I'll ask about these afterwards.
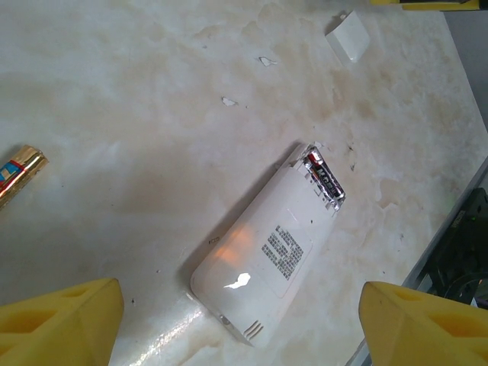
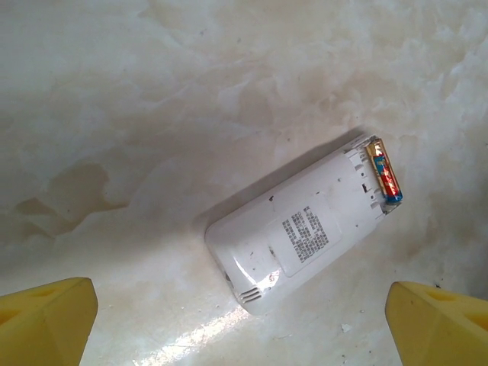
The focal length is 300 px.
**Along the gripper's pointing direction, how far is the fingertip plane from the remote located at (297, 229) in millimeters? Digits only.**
65

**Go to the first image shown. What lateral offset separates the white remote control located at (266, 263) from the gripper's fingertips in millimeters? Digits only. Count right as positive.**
13

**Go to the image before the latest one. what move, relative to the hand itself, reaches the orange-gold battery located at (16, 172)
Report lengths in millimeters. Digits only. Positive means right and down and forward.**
-84, -28, 33

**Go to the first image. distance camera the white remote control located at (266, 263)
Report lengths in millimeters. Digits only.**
159

